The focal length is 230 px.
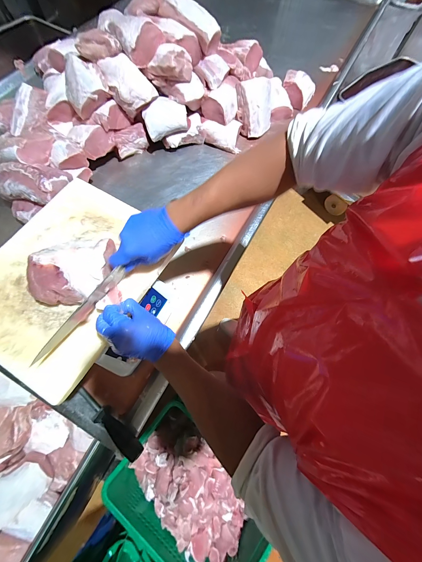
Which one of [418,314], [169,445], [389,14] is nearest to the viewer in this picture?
[418,314]

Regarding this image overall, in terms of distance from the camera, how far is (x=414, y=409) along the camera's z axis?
12.1 centimetres

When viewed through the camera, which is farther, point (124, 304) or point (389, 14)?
point (389, 14)

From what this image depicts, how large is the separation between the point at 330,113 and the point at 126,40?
0.719 m

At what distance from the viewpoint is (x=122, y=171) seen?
0.790 metres

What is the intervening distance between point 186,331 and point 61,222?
372 mm

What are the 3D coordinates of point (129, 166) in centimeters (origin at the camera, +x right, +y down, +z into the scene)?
(-28.3, -39.9, 79.6)

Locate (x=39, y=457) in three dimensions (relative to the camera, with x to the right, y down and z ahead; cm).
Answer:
(-47.1, 48.4, 63.9)

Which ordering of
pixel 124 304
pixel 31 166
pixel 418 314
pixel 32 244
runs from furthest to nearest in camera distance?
pixel 31 166 > pixel 32 244 > pixel 124 304 > pixel 418 314

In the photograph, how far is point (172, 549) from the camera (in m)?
0.749

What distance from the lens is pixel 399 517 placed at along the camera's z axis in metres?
0.116

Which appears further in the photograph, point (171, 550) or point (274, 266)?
point (274, 266)

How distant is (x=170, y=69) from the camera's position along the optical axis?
67.8cm

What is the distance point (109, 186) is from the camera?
769mm

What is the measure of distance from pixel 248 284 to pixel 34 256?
1297 millimetres

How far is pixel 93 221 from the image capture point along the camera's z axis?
1.654 feet

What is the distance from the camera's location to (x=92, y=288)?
0.392m

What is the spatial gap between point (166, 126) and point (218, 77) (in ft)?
0.817

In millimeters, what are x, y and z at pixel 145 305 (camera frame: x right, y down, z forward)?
(-148, 55, 518)

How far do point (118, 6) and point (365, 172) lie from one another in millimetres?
1673

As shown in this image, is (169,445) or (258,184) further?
(169,445)

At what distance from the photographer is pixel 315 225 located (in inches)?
66.28

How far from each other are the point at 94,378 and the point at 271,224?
147.6 centimetres
